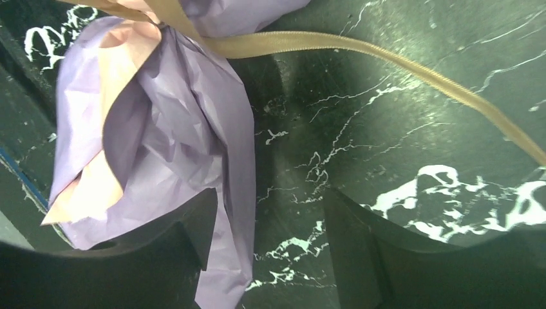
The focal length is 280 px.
Decreasing the gripper's distance from the gathered wrapping paper located at (156, 123) requires a lateral move to the left.
The side of the image the tan ribbon located at (266, 43) must move toward to reach the gathered wrapping paper located at (156, 123) is the left.
Considering only the image's vertical axis, the way the gathered wrapping paper located at (156, 123) lies from the tan ribbon located at (266, 43) is down.
